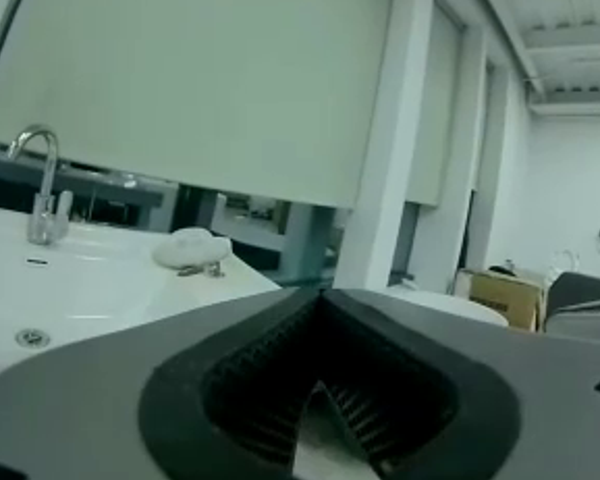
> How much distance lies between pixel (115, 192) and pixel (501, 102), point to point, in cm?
Estimated: 334.6 centimeters.
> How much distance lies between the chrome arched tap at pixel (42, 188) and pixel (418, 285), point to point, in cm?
Estimated: 241.4 centimeters.
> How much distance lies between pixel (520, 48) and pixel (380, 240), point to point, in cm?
Estimated: 261.1 centimeters.
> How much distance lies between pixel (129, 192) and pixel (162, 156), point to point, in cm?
Estimated: 59.3 centimeters.
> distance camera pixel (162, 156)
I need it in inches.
The camera is 37.8 inches from pixel (162, 156).
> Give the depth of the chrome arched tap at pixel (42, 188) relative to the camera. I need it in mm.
Roughly 591 millimeters from the viewpoint.
